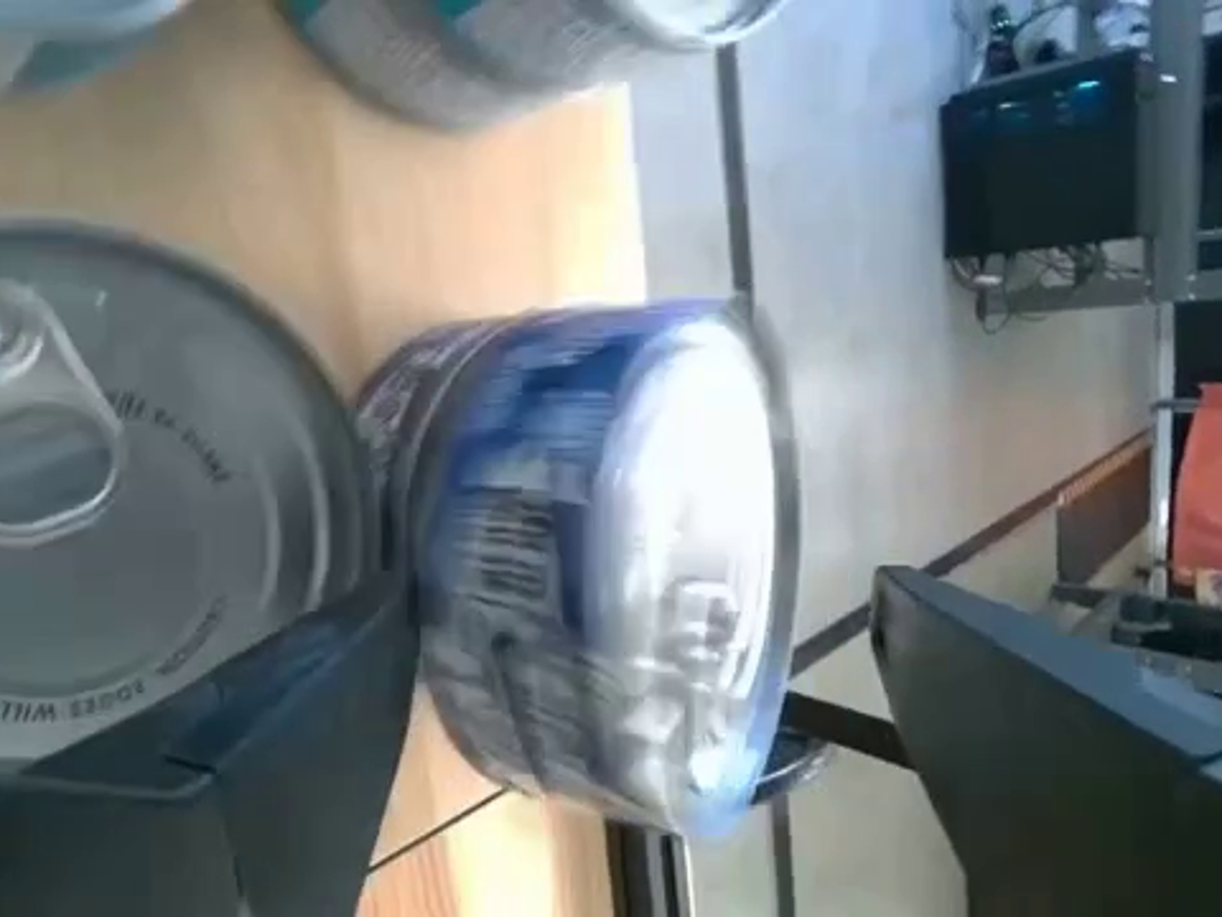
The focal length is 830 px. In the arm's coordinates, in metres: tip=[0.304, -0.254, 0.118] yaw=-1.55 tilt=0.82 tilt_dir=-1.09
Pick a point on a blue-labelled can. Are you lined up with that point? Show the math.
Blue-labelled can: at (589, 587)
Going straight down, the gripper lands at: (555, 582)
Error right in the picture ~ 0.003 m
Error up in the picture ~ 0.000 m
Picture right, in the arm's axes = (cos(yaw), sin(yaw)) = (cos(-1.55), sin(-1.55)) = (0.021, -1.000)
Picture up, in the arm's axes = (-sin(yaw), cos(yaw)) = (1.000, 0.021)
Move = error right * picture right + error up * picture up = 0.003 * (0.021, -1.000) + 0.000 * (1.000, 0.021) = (0.000, -0.003) m
New position = tip + move = (0.304, -0.254) + (0.000, -0.003) = (0.304, -0.257) m
Distance to move = sqrt(0.000**2 + (-0.003)**2) = 0.003 m
Lined up (within 0.02 m)? 0.003 < 0.02, so yes
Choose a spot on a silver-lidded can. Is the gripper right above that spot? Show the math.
Silver-lidded can: at (3, 510)
Going straight down, the gripper lands at: (555, 582)
Error right in the picture ~ -0.064 m
Error up in the picture ~ 0.012 m
Picture right, in the arm's axes = (cos(yaw), sin(yaw)) = (cos(-1.55), sin(-1.55)) = (0.021, -1.000)
Picture up, in the arm's axes = (-sin(yaw), cos(yaw)) = (1.000, 0.021)
Move = error right * picture right + error up * picture up = -0.064 * (0.021, -1.000) + 0.012 * (1.000, 0.021) = (0.011, 0.064) m
New position = tip + move = (0.304, -0.254) + (0.011, 0.064) = (0.315, -0.190) m
Distance to move = sqrt(0.011**2 + 0.064**2) = 0.065 m
Lined up (within 0.02 m)? 0.065 >= 0.02, so no
